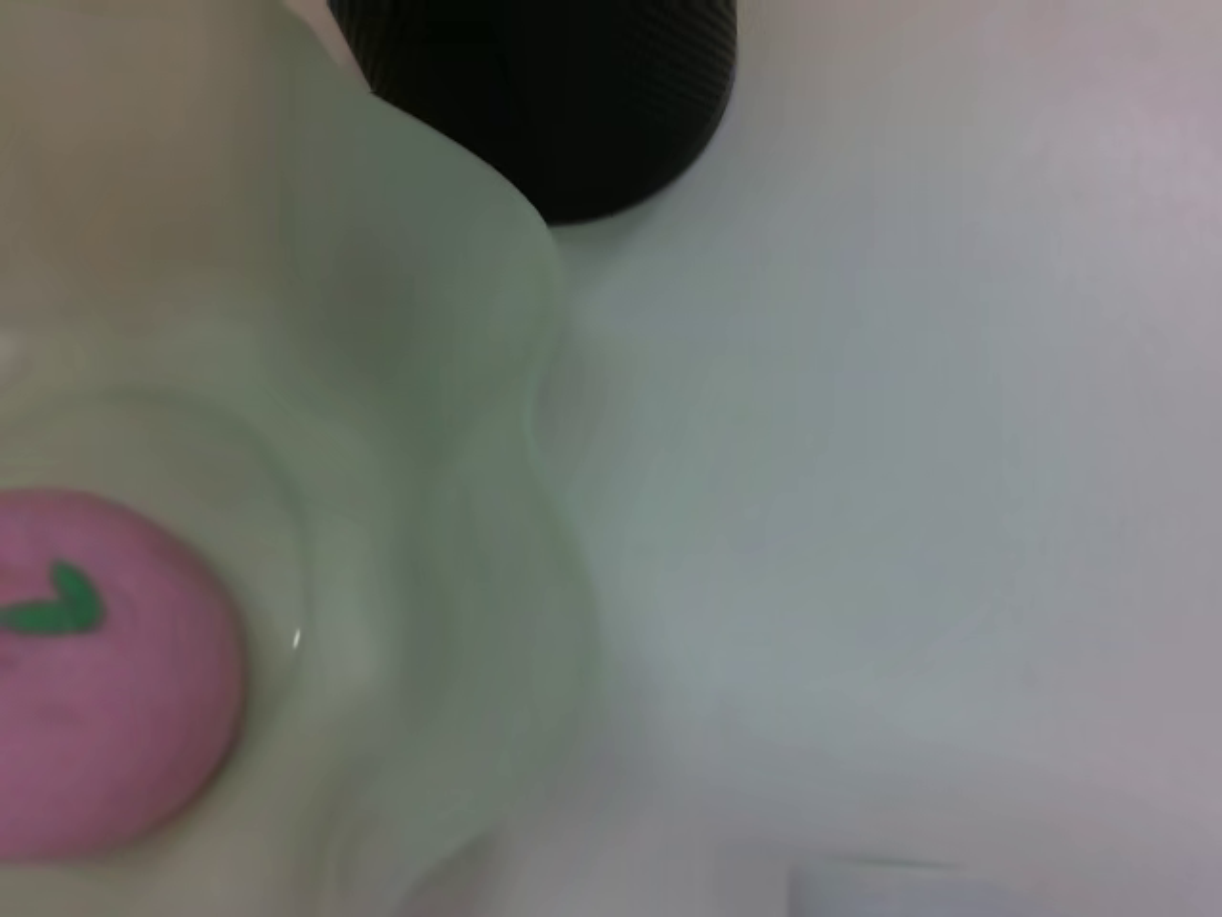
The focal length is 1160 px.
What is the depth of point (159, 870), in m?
0.214
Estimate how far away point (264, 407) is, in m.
0.239
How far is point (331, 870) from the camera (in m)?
0.206
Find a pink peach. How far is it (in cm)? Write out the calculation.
Pixel: (96, 669)
Opposite edges: (123, 507), (123, 843)
Span in the image = 843 - 507 = 336 px
Real span ≈ 5.9 cm
Depth = focal length · real span / span in the image = 1160 · 5.9 / 336 = 20.4 cm
